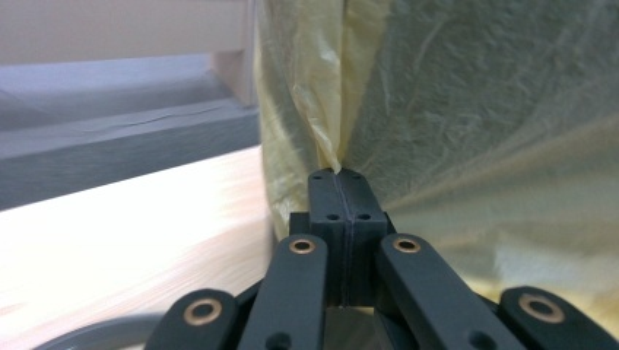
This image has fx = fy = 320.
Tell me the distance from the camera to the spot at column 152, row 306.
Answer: about 0.8 feet
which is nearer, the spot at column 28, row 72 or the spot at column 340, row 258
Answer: the spot at column 340, row 258
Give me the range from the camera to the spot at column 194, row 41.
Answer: about 4.7 feet
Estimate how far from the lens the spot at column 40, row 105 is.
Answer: about 4.9 feet
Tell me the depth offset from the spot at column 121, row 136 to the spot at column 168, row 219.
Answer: about -3.6 feet
